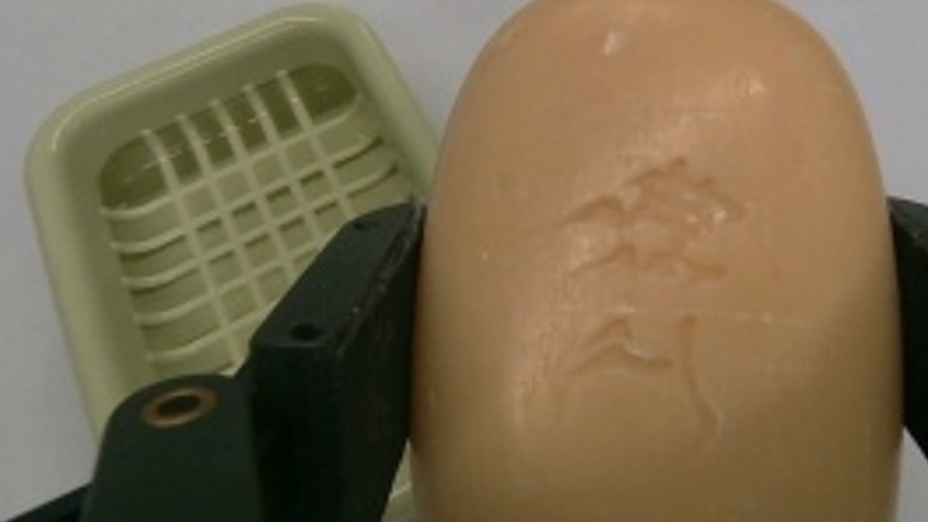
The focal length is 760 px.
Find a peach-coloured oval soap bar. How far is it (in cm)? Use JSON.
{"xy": [656, 376], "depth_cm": 7.2}
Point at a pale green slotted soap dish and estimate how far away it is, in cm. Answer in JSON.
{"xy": [204, 166], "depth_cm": 18.6}
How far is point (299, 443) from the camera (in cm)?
6.7
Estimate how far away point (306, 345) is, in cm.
6.5
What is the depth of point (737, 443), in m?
0.071
